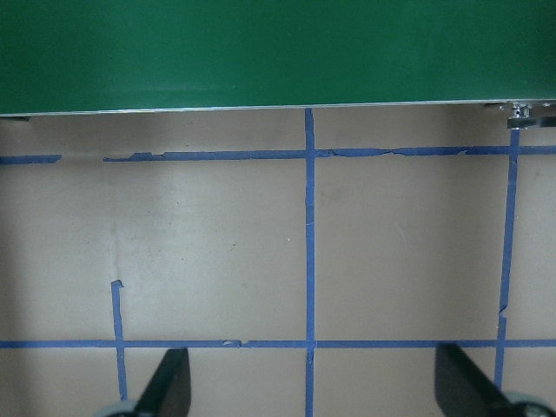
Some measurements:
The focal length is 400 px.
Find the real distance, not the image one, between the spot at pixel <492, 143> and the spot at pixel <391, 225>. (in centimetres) 15.1 cm
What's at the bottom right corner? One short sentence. It's a dark gripper finger.
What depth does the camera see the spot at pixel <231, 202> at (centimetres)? 49.2 cm
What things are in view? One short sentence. A green panel or belt with a metallic edge, a tan surface with strips of tape, a small metal fitting and two dark gripper fingers.
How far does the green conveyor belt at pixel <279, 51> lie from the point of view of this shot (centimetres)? 39.4 cm
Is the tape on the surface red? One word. Blue.
